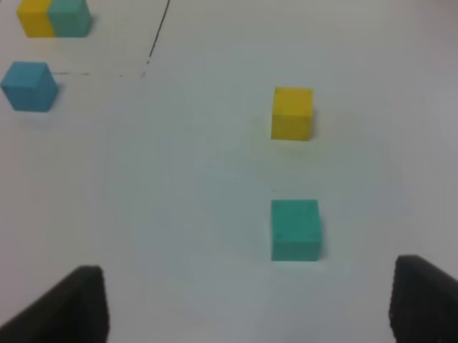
Dragging the blue cube at (28, 86) to the left in the image: toward the centre or away from the centre? Answer in JSON.
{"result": "away from the centre"}
Seen by the camera, which item is not farther right, the blue cube at (28, 86) or the yellow cube at (293, 113)? Answer in JSON.
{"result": "the blue cube"}
If this photo were flipped left-to-right, would the teal-green cube at (295, 229) be to the right or left of the template at (54, 17)? Answer in JSON.
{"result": "left"}
Which way must the camera pan, left or right, for the template at (54, 17) to leave the frame without ever passing the middle? Answer in JSON.
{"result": "right"}
